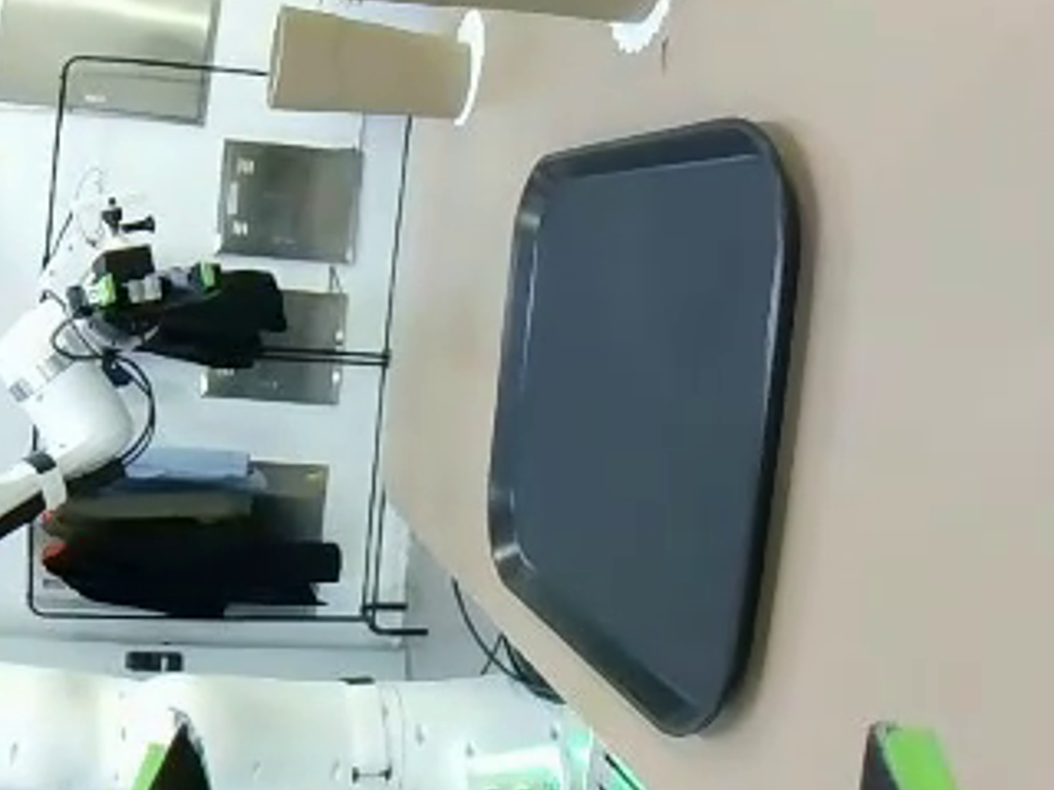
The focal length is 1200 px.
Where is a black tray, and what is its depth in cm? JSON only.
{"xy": [657, 241], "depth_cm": 56.7}
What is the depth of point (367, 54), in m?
0.893
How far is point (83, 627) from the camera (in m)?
4.075
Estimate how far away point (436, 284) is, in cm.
100.4
